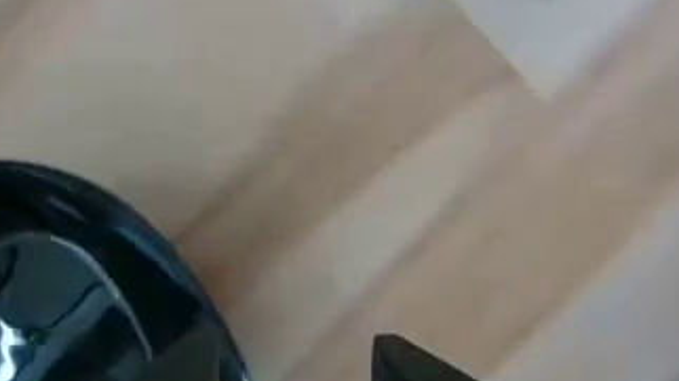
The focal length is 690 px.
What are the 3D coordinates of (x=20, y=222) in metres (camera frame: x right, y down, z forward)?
(-0.056, 0.005, 0.113)

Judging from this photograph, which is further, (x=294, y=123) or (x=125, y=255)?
(x=294, y=123)

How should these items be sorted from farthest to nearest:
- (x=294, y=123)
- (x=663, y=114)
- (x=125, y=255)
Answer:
(x=663, y=114) > (x=294, y=123) > (x=125, y=255)

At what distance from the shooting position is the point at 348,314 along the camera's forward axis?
16.4 cm

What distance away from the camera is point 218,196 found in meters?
0.148

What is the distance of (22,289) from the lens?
0.115m

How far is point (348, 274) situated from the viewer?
0.530 ft

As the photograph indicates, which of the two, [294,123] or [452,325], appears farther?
[452,325]

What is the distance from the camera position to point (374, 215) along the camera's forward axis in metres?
0.159

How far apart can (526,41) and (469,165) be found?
2.9 cm

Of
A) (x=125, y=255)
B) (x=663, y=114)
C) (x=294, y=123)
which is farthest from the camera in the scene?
(x=663, y=114)

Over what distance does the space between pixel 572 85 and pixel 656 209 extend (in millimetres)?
40

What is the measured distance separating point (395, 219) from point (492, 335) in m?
0.042

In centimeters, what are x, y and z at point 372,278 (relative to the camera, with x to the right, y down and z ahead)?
(0.7, 2.1, 16.3)

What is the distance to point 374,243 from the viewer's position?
0.161 metres

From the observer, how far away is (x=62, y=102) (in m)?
0.135

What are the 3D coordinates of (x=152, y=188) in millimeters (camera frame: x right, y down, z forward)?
(-40, 0, 144)

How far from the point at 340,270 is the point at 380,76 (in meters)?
0.045

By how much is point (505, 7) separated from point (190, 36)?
0.066 m

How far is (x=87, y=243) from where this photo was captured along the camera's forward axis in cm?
11.6

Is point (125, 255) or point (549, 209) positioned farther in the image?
point (549, 209)

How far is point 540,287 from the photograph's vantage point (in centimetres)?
17.5
